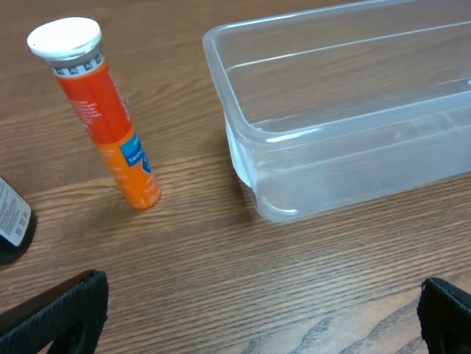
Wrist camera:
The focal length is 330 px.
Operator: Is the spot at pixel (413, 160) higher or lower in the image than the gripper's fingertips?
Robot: Higher
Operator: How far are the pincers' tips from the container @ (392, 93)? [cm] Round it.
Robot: 31 cm
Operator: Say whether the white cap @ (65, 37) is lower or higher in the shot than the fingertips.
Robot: Higher
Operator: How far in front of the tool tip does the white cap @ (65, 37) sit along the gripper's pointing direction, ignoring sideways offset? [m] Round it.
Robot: 0.10 m
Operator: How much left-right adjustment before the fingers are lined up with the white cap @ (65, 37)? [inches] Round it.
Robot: Left 4 in
